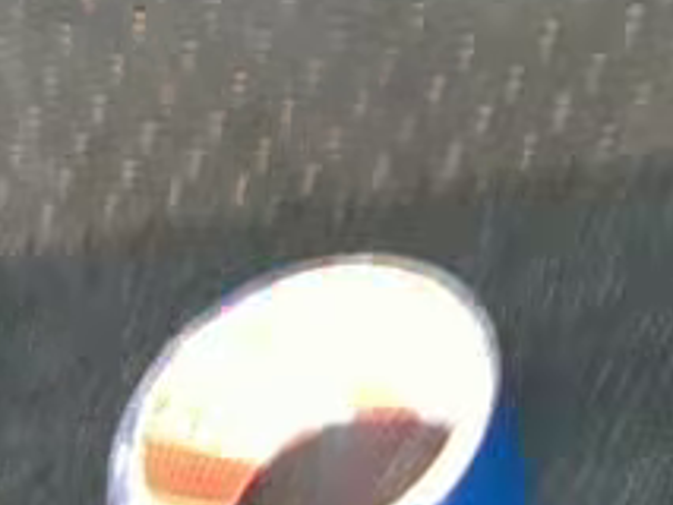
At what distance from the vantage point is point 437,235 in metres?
0.340

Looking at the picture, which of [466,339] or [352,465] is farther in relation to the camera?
[352,465]

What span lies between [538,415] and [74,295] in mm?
184

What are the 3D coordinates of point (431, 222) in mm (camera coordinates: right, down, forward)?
(33, -10, 347)

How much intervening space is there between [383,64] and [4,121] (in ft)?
0.455

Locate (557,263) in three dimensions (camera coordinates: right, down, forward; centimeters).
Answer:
(6.8, 0.3, 31.1)

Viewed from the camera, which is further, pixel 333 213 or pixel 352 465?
pixel 333 213

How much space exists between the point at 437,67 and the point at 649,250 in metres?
0.092

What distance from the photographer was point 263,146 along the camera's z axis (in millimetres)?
368

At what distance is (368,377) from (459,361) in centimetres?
3.6

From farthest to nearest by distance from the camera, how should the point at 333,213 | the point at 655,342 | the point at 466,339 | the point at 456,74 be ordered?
1. the point at 333,213
2. the point at 456,74
3. the point at 655,342
4. the point at 466,339

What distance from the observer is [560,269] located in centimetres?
30.8

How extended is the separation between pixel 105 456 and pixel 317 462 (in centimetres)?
7.0

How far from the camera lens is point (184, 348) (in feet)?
0.790

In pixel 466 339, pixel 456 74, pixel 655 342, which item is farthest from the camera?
pixel 456 74

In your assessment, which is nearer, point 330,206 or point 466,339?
point 466,339

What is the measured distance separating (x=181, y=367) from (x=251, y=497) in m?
0.040

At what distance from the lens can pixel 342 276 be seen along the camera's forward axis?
0.799 feet

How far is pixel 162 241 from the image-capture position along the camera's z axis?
388 mm

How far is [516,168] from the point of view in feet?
1.154

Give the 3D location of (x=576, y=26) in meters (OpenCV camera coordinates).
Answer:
(0.076, -0.070, 0.318)

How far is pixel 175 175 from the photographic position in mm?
383

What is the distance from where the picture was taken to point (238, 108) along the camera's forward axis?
36.1cm
